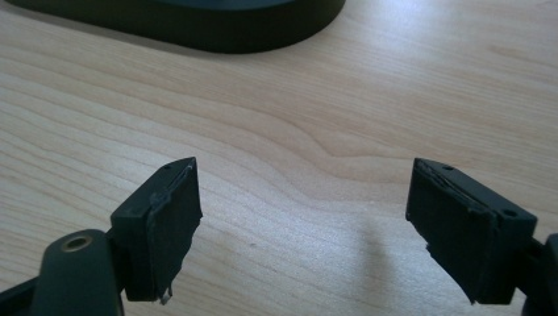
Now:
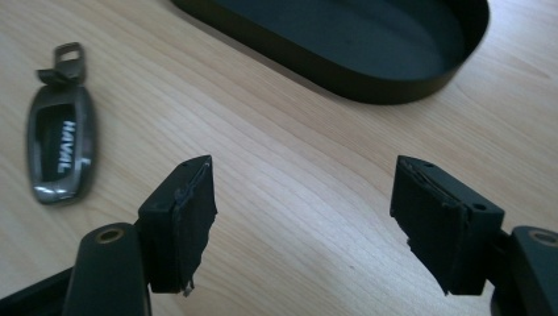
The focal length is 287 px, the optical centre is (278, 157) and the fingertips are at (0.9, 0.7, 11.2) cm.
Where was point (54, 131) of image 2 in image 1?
out of view
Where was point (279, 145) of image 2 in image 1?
[144, 121]
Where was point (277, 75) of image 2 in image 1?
[137, 48]
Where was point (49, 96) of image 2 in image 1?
out of view
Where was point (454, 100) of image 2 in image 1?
[346, 29]
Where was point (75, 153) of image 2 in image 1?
out of view
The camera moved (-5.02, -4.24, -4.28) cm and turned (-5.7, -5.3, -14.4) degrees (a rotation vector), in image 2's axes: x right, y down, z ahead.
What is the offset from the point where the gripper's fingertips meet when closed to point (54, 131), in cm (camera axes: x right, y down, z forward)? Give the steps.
Match in image 1: out of view, so can't triangulate
Depth by eye: about 18.5 cm
Right of the camera: about -14.6 cm
Down from the camera: about -1.7 cm
From the fingertips = (right, down, depth) - fingertips = (-14.6, -1.7, 18.5) - (0.9, 0.7, 11.2) = (-15.5, -2.4, 7.3) cm
Between the fingers? no
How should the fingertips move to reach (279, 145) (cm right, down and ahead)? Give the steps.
Match in image 1: (144, 121)
Lens distortion: small
Without the rotation = (144, 121) rotated by (5.7, 5.3, 14.4) degrees = (189, 65)
Shift in x = 189 - 279 = -90 px
Pixels from centre = 189 - 278 = -89 px
Depth = (focal length * move right - pixels from centre * move ahead) / shift = (287 * (-5.02) - (-89) * (-4.28)) / (-90) = (-1440.74 - 380.92) / (-90) = -1821.66 / (-90) = 20.2 cm
Right of the camera = (x - centre x) * depth / focal length = (279 - 278) * 20.2 / 287 = 0.1 cm
Down from the camera = (y - centre y) * depth / focal length = (145 - 157) * 20.2 / 287 = -0.8 cm
From the fingertips = (right, down, depth) - fingertips = (0.1, -0.8, 20.2) - (0.9, 0.7, 11.2) = (-0.8, -1.5, 9.0) cm
Between the fingers? no
